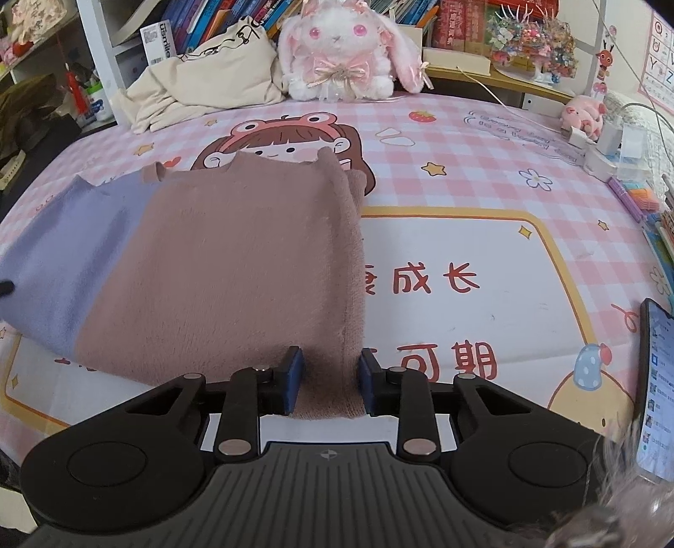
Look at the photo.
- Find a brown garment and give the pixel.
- column 236, row 269
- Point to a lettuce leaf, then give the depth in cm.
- No lettuce leaf in view, so I can't say.
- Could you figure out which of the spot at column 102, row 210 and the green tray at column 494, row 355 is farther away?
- I can't spot any green tray.
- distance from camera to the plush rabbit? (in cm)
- 34.8cm
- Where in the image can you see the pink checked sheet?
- column 484, row 139
